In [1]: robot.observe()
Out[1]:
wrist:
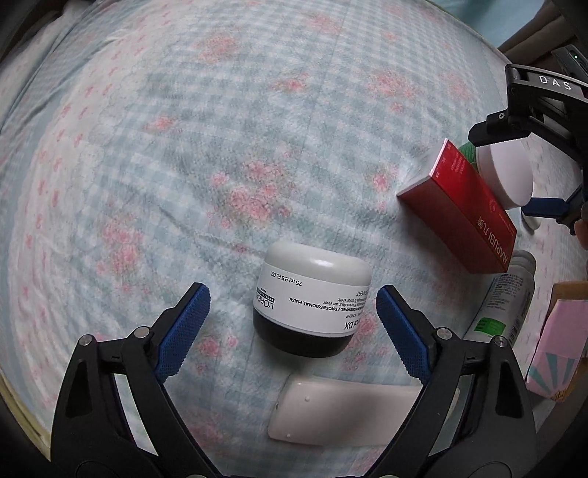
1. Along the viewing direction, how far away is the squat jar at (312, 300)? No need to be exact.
About 9 cm.
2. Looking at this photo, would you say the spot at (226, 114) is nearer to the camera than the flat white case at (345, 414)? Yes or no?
No.
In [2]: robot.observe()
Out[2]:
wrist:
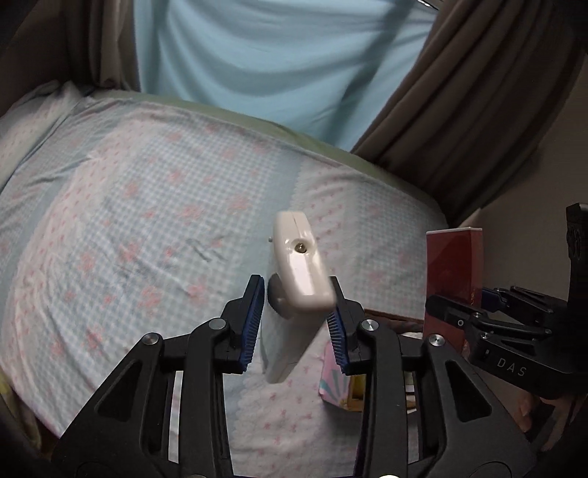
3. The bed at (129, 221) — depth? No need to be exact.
About 39 cm.
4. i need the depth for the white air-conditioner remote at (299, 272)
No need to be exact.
About 9 cm.
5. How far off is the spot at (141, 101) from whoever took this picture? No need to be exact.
About 58 cm.
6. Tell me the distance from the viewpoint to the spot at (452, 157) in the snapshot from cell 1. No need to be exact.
About 12 cm.
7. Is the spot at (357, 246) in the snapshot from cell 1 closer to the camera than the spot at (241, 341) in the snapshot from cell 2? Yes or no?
No.
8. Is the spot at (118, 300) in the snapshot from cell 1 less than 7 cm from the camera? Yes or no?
No.
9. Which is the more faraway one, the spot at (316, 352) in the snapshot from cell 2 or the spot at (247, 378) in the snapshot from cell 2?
The spot at (316, 352) in the snapshot from cell 2.
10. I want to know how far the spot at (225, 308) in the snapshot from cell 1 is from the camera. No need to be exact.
About 13 cm.
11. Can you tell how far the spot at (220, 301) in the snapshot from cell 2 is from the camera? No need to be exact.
About 38 cm.
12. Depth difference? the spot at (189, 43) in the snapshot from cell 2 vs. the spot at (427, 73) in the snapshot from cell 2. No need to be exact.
About 17 cm.
